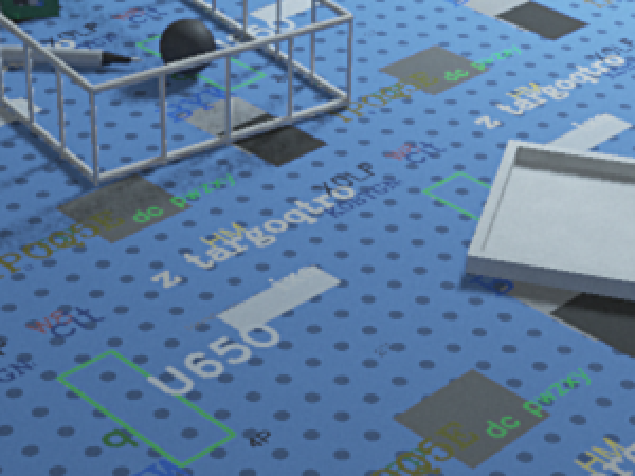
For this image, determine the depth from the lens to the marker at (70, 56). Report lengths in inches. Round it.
50 inches
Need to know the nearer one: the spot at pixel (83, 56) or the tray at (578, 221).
the tray at (578, 221)
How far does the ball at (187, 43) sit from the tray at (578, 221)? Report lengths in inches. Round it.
13 inches
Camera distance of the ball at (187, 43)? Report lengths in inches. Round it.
49 inches
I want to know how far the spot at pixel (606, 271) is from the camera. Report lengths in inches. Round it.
41 inches
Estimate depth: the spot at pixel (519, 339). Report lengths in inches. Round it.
39 inches
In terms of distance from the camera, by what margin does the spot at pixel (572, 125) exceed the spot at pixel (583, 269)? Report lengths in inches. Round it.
7 inches
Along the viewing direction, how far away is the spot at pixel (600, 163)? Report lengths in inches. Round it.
46 inches
